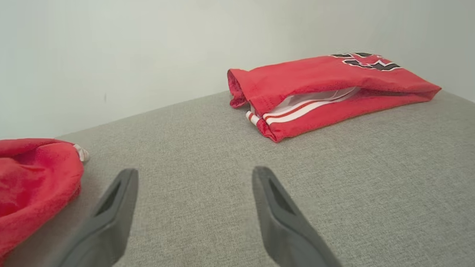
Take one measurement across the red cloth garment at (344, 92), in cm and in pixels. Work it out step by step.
Physical span ≈ 20.4 cm
Opposite edges: (250, 106), (427, 81)
Span in pixels = √((427 − 250)² + (106 − 81)²) = 179 px
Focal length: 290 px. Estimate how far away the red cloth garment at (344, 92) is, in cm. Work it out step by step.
Depth = focal length × physical span / span in pixels = 290 × 20.4 / 179 = 33.1 cm
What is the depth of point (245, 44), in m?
0.592
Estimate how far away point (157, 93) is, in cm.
62.0
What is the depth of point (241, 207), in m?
0.233
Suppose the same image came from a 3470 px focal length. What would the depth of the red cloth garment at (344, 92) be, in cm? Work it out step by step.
Depth = focal length × physical span / span in pixels = 3470 × 20.4 / 179 = 395.5 cm
